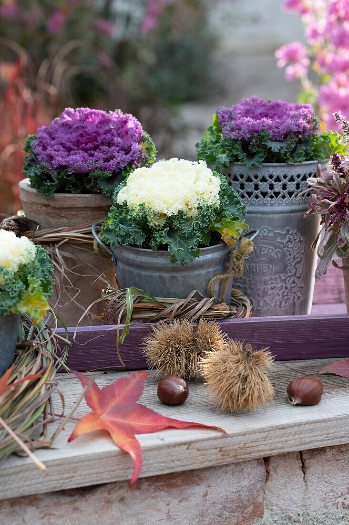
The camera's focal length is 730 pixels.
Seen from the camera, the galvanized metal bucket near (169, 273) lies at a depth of 0.77 m.
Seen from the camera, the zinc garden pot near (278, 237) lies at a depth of 0.86 m.
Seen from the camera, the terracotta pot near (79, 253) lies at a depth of 0.88 m.
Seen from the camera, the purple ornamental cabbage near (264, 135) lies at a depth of 0.84 m.
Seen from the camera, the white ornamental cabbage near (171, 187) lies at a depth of 0.76 m.
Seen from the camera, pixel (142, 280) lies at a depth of 0.78 m.
